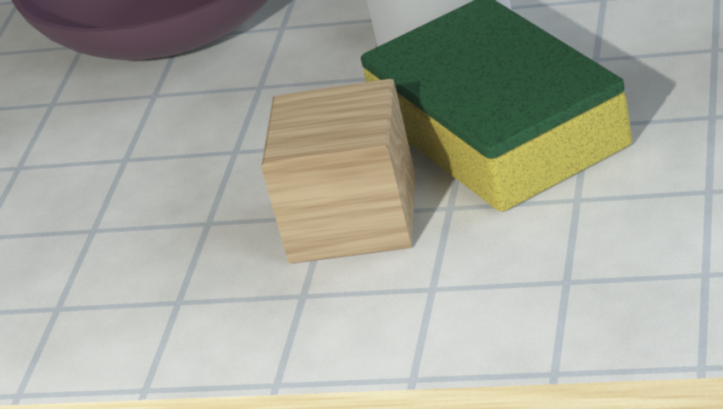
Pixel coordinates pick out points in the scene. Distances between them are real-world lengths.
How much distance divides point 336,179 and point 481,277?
2.77 inches

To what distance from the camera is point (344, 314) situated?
0.76 meters

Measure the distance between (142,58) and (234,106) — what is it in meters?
0.06

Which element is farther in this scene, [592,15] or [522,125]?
[592,15]

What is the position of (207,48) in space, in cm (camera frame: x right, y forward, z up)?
(-7.7, 96.1, 7.8)

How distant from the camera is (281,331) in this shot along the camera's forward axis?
76.3cm

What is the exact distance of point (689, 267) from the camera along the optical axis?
0.74 m

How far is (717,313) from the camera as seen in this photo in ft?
2.36

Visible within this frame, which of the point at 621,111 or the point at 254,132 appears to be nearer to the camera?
the point at 621,111

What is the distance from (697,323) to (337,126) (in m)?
0.17

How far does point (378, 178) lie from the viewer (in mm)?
769

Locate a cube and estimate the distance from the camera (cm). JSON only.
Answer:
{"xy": [339, 171], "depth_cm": 76.9}

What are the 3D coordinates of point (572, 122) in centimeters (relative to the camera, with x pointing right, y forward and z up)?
(8.8, 79.4, 3.4)

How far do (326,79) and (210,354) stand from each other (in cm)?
19.9

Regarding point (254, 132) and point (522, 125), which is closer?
point (522, 125)

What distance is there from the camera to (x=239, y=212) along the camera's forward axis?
0.84 metres

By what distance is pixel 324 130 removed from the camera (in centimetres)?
77.9

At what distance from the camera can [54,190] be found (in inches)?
34.77
